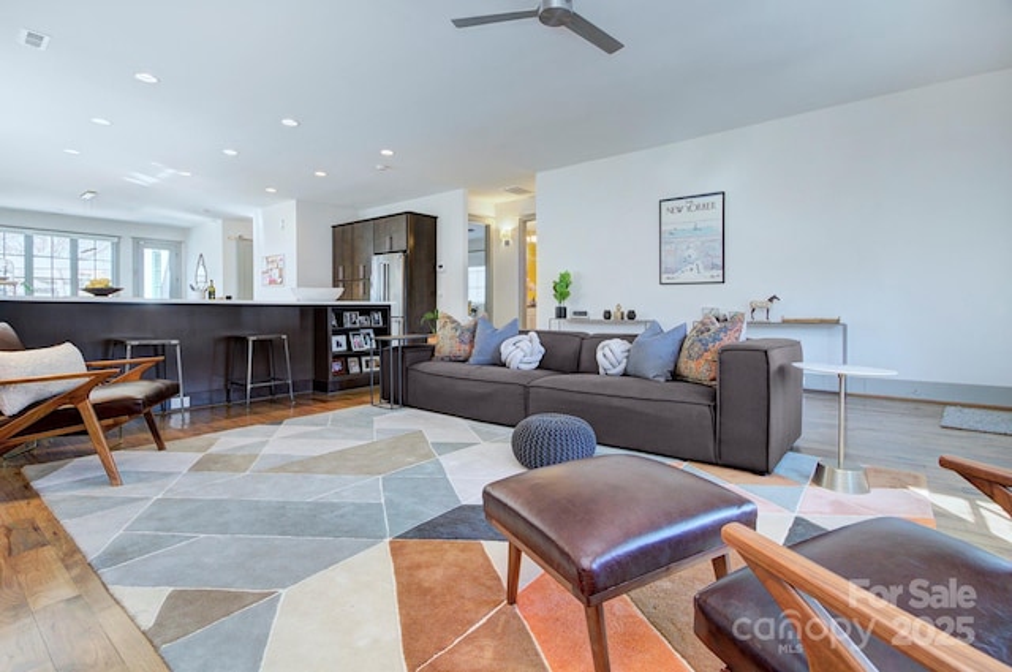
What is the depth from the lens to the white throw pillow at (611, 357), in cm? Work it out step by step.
Edges: (614, 338), (614, 376)
Real size parallel to the image plane ~ 27.7 cm
Apparent size = 376 - 338 = 38 px
Focal length ~ 490 px
Distance from the camera = focal length * real size / apparent size = 490 * 27.7 / 38 = 357.2 cm
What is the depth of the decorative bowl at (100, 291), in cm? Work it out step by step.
Edges: (82, 290), (122, 290)
Real size parallel to the image plane ~ 34.5 cm
Apparent size = 122 - 82 = 40 px
Distance from the camera = focal length * real size / apparent size = 490 * 34.5 / 40 = 422.6 cm
